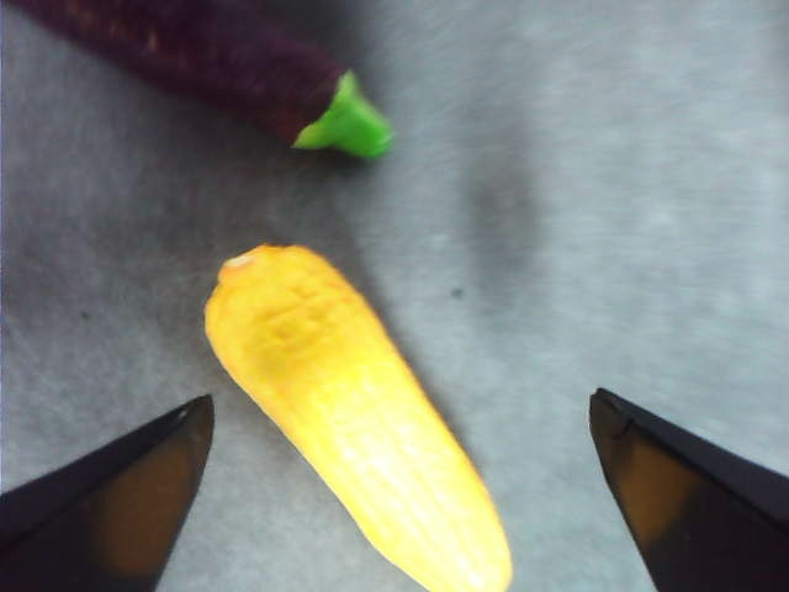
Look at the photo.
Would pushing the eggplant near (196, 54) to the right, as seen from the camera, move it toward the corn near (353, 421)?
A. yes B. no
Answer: A.
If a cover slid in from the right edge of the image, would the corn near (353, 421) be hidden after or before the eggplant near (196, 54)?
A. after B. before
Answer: B.
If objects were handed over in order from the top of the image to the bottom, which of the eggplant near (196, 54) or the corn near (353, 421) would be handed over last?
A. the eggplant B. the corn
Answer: B.
